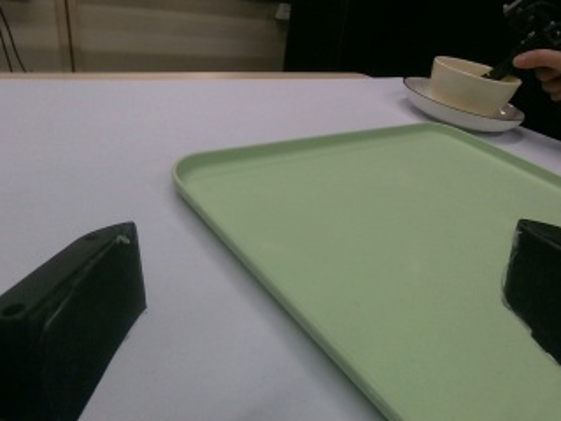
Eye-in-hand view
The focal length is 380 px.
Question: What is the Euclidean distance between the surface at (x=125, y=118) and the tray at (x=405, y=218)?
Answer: 25.9 cm

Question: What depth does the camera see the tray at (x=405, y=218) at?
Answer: 28.2 cm

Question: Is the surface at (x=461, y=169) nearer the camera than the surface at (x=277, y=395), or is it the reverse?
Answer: The surface at (x=277, y=395)

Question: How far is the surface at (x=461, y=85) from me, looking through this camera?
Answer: 51.1 cm

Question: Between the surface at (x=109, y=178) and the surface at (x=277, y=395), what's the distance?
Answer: 18.6 cm

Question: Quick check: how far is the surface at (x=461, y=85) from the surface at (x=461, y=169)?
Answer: 18.9 cm

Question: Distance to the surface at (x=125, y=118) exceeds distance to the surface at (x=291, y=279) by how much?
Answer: 14.0 cm

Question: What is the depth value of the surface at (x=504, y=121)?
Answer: 48.9 cm

